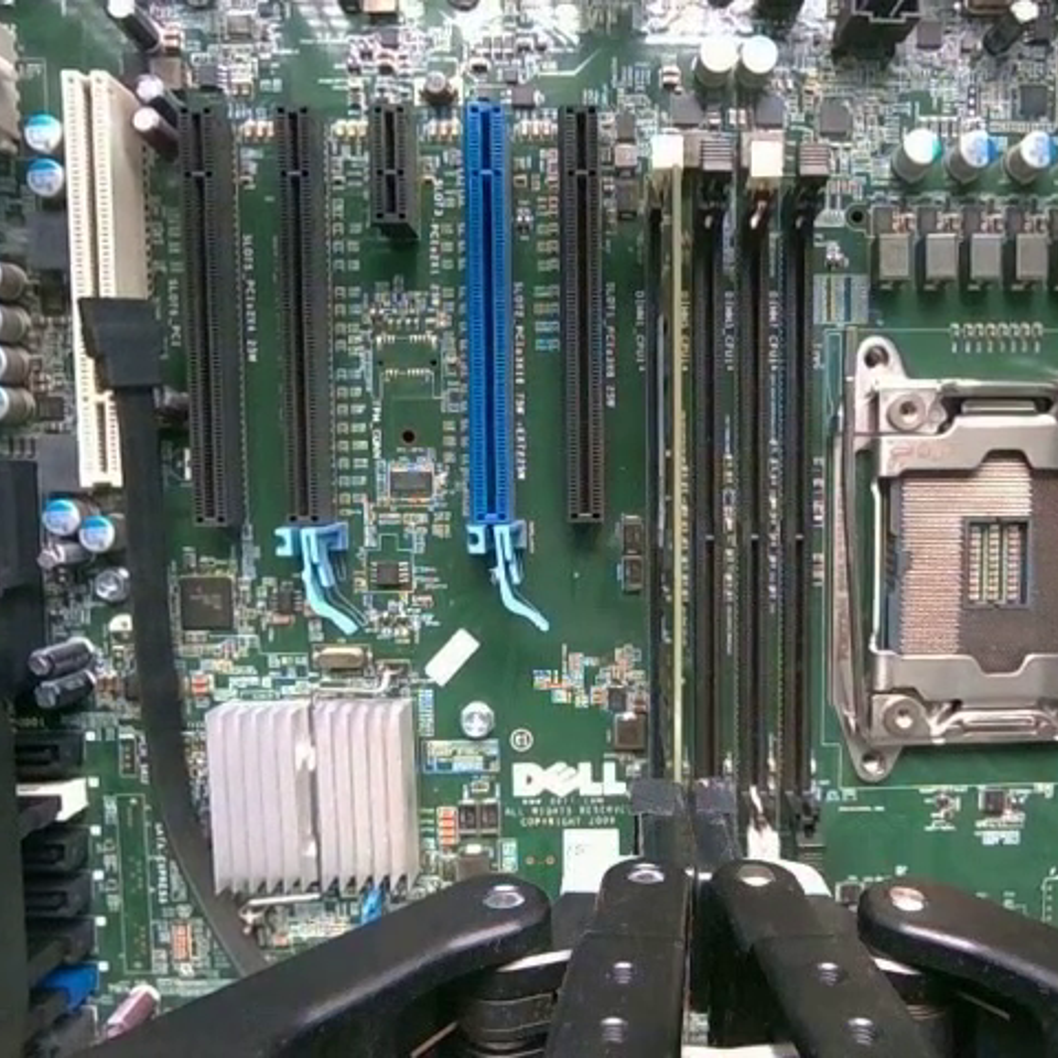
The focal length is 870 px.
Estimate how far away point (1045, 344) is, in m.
0.202
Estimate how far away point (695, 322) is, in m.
0.197
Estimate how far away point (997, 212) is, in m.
0.200
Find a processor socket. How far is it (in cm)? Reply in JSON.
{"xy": [992, 501], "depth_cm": 20.1}
